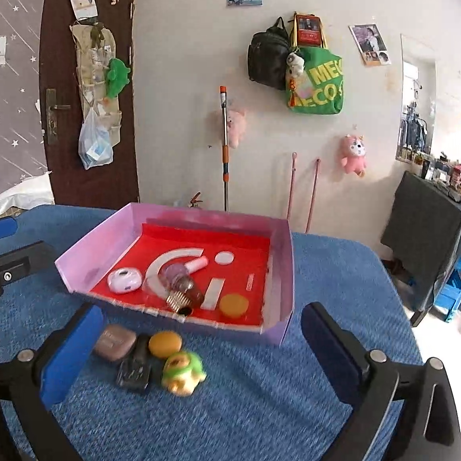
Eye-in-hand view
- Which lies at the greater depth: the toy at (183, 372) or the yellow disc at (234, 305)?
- The yellow disc.
